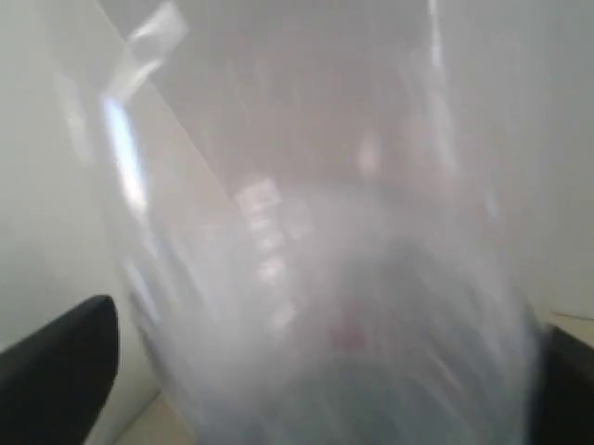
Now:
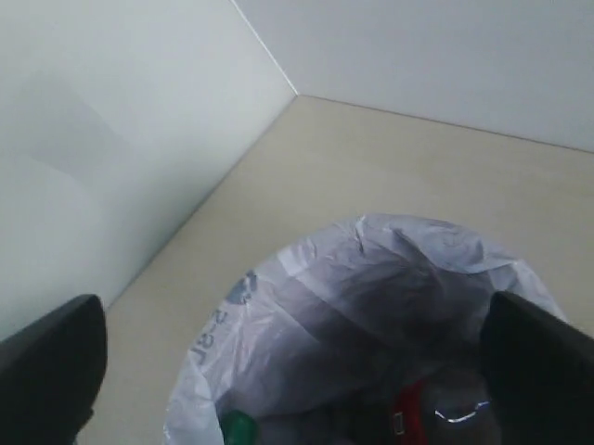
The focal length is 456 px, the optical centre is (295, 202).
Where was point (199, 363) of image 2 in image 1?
out of view
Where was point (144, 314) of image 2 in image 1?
out of view
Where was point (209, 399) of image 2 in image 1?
out of view
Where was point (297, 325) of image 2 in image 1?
out of view
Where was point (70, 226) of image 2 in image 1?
hidden
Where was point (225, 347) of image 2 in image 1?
out of view
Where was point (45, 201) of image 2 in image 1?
hidden
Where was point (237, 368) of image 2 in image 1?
out of view
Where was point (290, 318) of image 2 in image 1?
out of view
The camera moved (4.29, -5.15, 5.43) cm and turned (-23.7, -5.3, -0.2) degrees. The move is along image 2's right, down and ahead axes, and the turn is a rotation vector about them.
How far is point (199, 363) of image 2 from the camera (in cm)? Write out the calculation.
Same point in image 1: out of view, so can't triangulate
Depth by eye ≈ 32.6 cm
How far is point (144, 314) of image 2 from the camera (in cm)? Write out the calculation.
Same point in image 1: out of view, so can't triangulate
Depth by eye ≈ 78.2 cm
